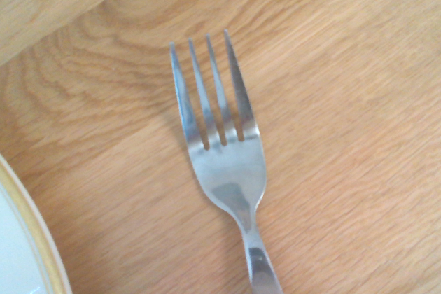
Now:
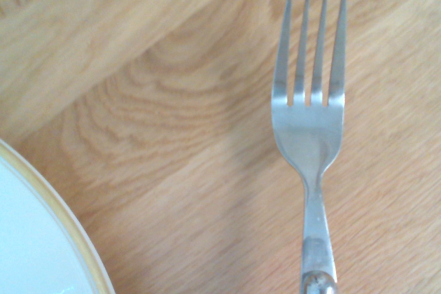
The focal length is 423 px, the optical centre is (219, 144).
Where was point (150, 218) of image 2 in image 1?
[105, 182]
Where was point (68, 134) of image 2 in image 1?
[13, 89]
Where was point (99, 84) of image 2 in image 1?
[50, 35]
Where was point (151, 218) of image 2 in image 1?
[106, 182]
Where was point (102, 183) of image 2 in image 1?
[51, 143]
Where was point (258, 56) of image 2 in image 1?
[224, 13]
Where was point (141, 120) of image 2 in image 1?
[97, 76]
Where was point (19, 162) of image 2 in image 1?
out of view
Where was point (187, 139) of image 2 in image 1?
[148, 98]
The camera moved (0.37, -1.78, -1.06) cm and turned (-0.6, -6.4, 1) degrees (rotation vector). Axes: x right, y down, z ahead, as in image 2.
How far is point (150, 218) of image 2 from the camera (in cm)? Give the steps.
In image 1: (105, 182)
Lens distortion: small
Corrected for the turn = (105, 182) rotated by (0.6, 6.4, -1) degrees = (155, 178)
Shift in y = 178 - 218 = -40 px
Pixels from centre = 178 - 144 = 34 px
Depth = (focal length × move down - pixels from centre × move ahead) / shift = (423 × (-1.78) - 34 × (-1.06)) / (-40) = (-752.94 - (-36.04)) / (-40) = -716.9 / (-40) = 17.9 cm
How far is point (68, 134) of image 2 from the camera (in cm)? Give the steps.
In image 1: (13, 89)
Lens distortion: small
Corrected for the turn = (13, 89) rotated by (0.6, 6.4, -1) degrees = (68, 90)
Shift in y = 90 - 134 = -44 px
Pixels from centre = 90 - 144 = -54 px
Depth = (focal length × move down - pixels from centre × move ahead) / shift = (423 × (-1.78) - (-54) × (-1.06)) / (-44) = (-752.94 - 57.24) / (-44) = -810.18 / (-44) = 18.4 cm
